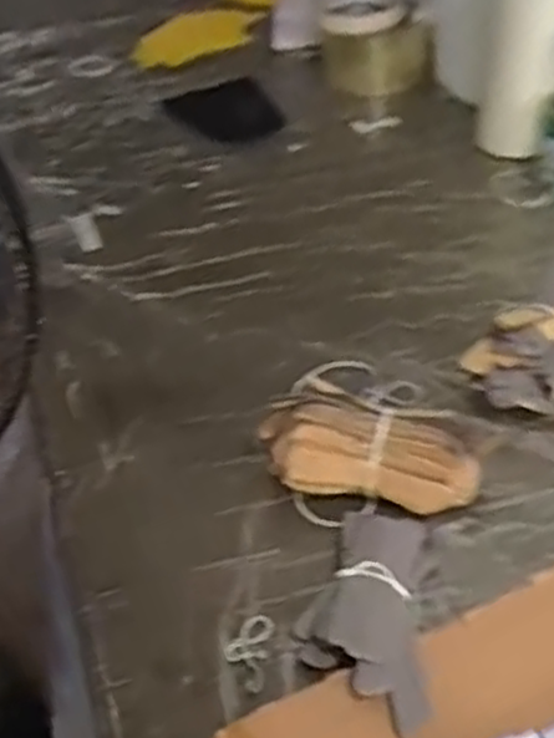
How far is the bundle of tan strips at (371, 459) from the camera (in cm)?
50.9
